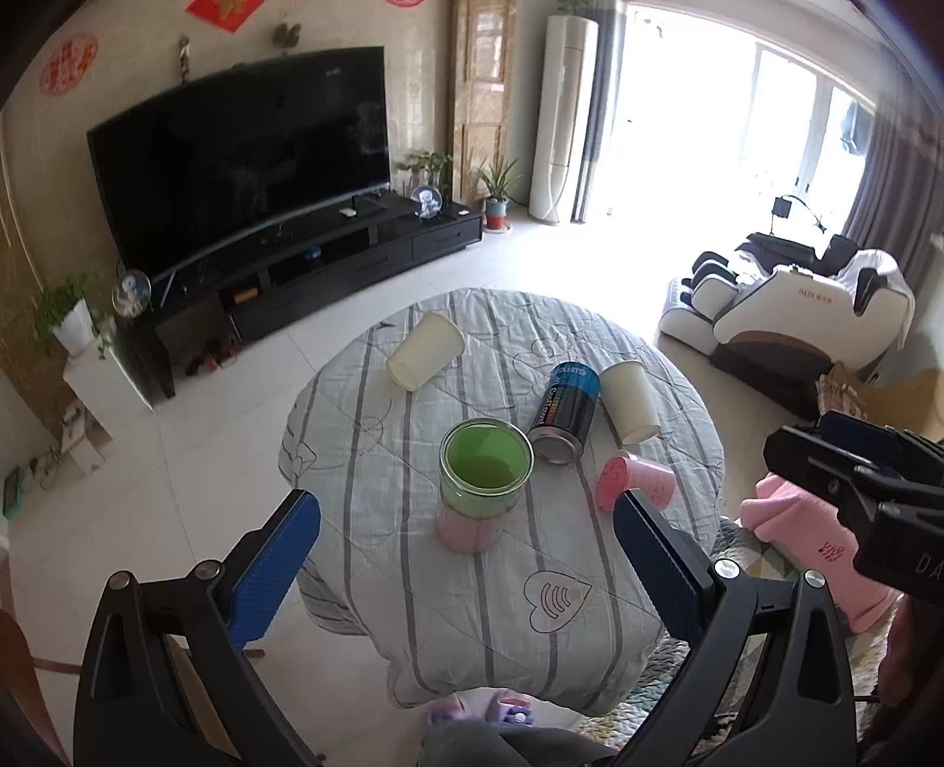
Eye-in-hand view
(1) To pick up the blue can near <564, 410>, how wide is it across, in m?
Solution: 0.063 m
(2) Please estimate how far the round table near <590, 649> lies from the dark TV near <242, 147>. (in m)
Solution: 1.917 m
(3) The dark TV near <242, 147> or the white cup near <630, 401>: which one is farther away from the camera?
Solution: the dark TV
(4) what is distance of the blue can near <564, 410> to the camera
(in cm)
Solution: 38.5 cm
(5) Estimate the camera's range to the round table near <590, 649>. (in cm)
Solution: 26.6 cm
